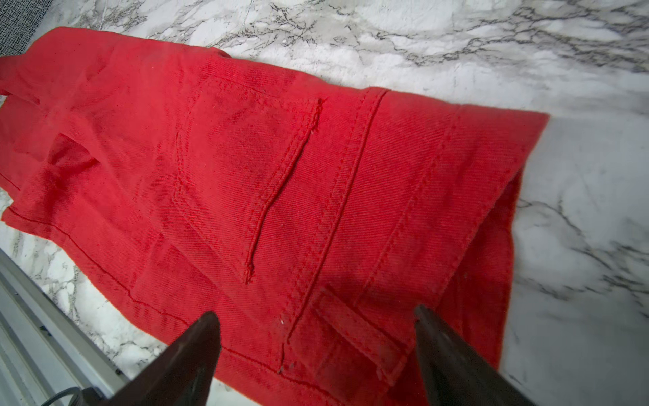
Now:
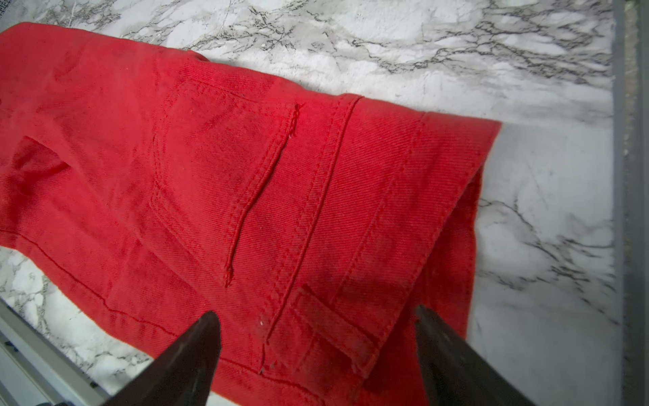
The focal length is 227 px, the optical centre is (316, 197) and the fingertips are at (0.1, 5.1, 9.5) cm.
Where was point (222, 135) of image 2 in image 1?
[244, 131]
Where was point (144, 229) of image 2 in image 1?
[167, 223]
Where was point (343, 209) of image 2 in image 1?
[368, 207]
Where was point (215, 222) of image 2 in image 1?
[236, 218]
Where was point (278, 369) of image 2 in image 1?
[298, 370]
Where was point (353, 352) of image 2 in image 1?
[378, 358]
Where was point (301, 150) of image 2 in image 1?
[323, 146]
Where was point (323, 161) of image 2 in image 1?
[347, 157]
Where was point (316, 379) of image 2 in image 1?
[338, 383]
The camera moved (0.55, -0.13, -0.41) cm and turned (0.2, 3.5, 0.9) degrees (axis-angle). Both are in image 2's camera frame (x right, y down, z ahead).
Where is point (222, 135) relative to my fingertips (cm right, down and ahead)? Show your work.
Same point in image 1: (244, 131)
Lens distortion: small
With the camera's turn undone = (244, 131) rotated by (-0.2, -3.5, -0.9) degrees = (227, 132)
Parallax in x = 227 - 222 = 5 px, too small to triangulate
Depth by eye ≈ 16.7 cm
Right of the camera ≈ -6.9 cm
Down from the camera ≈ -4.2 cm
Offset = (right, down, depth) - fingertips = (-6.9, -4.2, 16.7) - (0.1, 5.1, 9.5) = (-7.0, -9.3, 7.2) cm
Between the fingers? no
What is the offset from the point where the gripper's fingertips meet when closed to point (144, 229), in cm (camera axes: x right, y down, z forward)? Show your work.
Same point in image 1: (167, 223)
Lens distortion: small
With the camera's turn undone = (167, 223) rotated by (-0.2, -3.5, -0.9) degrees = (147, 228)
Parallax in x = 147 - 144 = 3 px, too small to triangulate
Depth by eye ≈ 18.8 cm
Right of the camera ≈ -14.3 cm
Down from the camera ≈ 2.5 cm
Offset = (right, down, depth) - fingertips = (-14.3, 2.5, 18.8) - (0.1, 5.1, 9.5) = (-14.4, -2.6, 9.3) cm
Between the fingers? no
